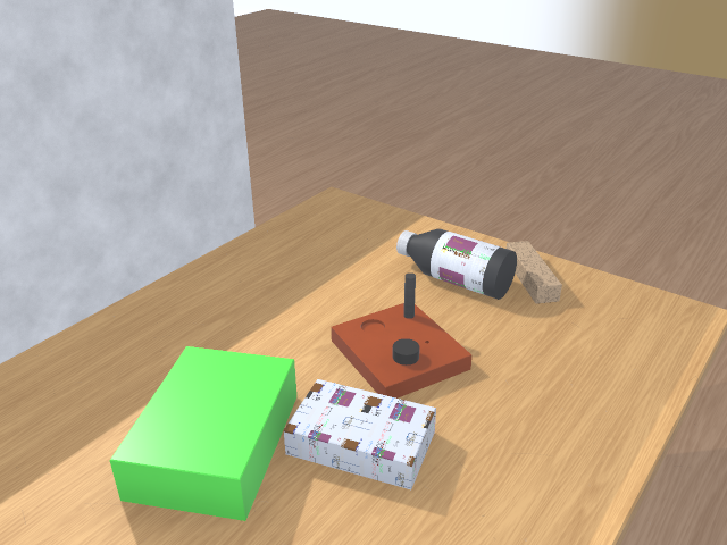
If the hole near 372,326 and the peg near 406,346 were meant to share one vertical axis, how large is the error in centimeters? 6.1
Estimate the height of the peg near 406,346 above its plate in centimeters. 1.2
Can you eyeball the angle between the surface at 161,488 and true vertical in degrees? 0
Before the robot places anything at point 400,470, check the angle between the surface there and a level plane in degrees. 90
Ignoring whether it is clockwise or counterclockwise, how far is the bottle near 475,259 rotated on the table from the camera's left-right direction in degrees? 35
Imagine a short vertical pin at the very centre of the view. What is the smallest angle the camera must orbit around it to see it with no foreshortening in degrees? 31
